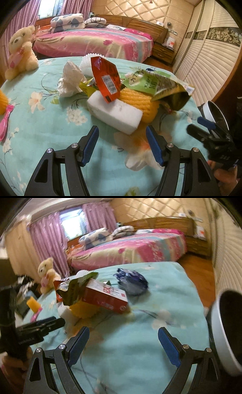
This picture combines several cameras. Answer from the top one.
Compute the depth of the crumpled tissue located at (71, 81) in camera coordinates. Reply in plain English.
Along the camera's viewing axis, the crumpled tissue located at (71, 81) is 157 mm out.
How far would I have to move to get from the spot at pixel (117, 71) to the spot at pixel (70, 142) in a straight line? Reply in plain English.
In the real scene, the spot at pixel (117, 71) and the spot at pixel (70, 142) are separated by 135 mm, point to point.
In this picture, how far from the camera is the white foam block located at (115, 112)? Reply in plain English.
In camera coordinates, the white foam block located at (115, 112) has a depth of 128 mm.
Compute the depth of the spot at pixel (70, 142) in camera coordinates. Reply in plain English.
The spot at pixel (70, 142) sits 120 mm from the camera.
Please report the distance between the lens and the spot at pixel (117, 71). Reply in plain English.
Along the camera's viewing axis, the spot at pixel (117, 71) is 148 mm out.
